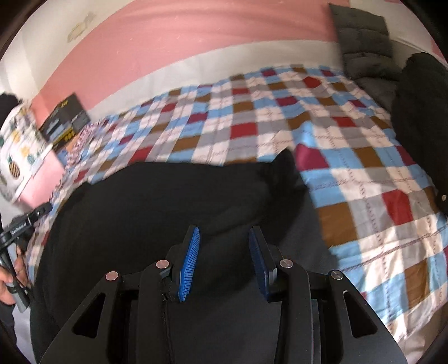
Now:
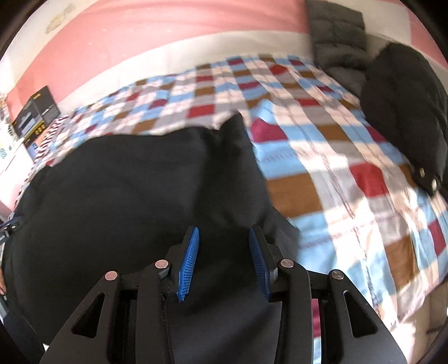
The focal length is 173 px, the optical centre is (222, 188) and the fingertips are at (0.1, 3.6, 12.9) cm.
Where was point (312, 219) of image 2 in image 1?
[349, 247]
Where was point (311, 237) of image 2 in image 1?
[346, 264]
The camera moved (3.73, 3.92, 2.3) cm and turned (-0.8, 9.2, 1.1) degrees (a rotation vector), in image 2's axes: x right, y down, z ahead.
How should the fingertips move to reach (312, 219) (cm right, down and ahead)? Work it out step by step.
In image 1: (349, 247)
Lens distortion: too large to triangulate
Depth ~ 18.7 cm
Right of the camera ~ 10.9 cm
Down from the camera ~ 3.7 cm
From the fingertips = (right, down, depth) - fingertips = (10.9, 3.7, 18.7) - (0.1, 3.6, 12.9) = (10.8, 0.1, 5.8) cm
Would closing now pinch that exact spot? no
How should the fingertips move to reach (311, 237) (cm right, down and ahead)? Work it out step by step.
In image 1: (346, 264)
Lens distortion: too large to triangulate
Depth ~ 17.3 cm
Right of the camera ~ 10.1 cm
Down from the camera ~ 5.6 cm
From the fingertips = (right, down, depth) - fingertips = (10.1, 5.6, 17.3) - (0.1, 3.6, 12.9) = (10.0, 2.0, 4.4) cm
Would closing now pinch that exact spot? no
